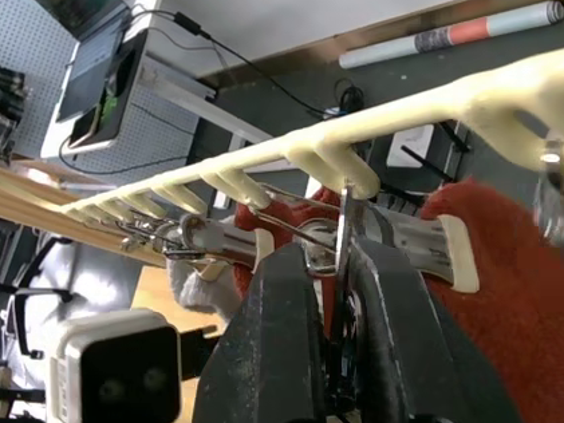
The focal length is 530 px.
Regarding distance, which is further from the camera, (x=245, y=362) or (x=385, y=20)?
(x=385, y=20)

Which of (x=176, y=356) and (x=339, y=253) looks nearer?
(x=339, y=253)

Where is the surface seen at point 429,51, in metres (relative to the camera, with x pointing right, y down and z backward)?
(0.351, -0.383, -1.236)

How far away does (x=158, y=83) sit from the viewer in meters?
1.143

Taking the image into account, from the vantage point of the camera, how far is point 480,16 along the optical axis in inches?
44.81

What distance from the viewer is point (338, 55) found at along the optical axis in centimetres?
148.3

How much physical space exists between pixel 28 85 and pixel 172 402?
1628 mm

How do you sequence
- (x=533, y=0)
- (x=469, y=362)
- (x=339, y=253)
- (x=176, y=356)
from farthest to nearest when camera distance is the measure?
1. (x=533, y=0)
2. (x=176, y=356)
3. (x=339, y=253)
4. (x=469, y=362)

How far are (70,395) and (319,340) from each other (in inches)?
6.19

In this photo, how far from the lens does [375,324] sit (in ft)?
0.243

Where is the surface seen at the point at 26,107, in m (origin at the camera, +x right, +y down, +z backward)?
(-0.791, -0.321, -1.594)

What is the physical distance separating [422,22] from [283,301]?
1.285 meters

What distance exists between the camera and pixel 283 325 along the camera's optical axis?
70 mm

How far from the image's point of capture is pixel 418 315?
0.072m

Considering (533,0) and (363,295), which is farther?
(533,0)

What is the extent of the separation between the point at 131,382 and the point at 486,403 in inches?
6.55

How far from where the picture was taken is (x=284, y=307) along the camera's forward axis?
0.074 meters

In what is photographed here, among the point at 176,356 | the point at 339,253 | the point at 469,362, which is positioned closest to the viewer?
the point at 469,362

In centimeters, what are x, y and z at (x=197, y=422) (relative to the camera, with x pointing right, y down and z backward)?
(-1.0, 2.5, -6.3)

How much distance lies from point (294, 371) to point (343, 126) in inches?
2.05

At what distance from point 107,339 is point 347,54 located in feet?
4.354

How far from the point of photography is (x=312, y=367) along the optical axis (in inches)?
2.54

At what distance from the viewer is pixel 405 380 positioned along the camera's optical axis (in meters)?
0.063
